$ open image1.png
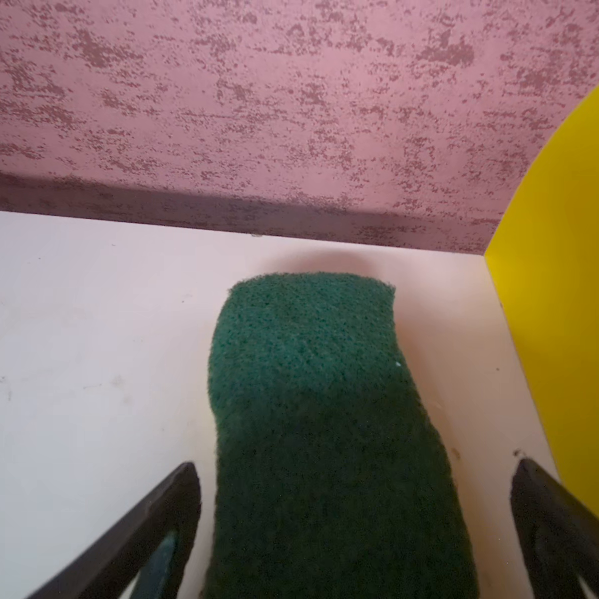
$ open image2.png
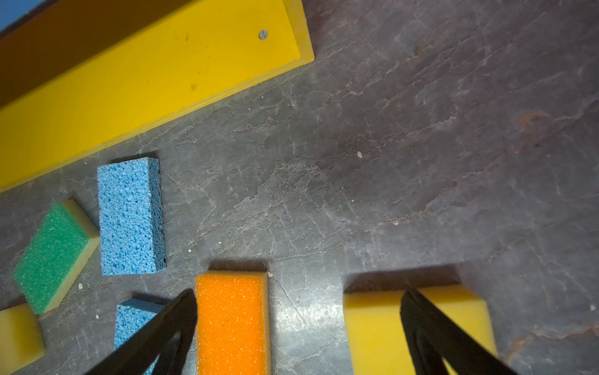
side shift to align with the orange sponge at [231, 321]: 2 inches to the left
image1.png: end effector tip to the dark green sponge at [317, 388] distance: 1 inch
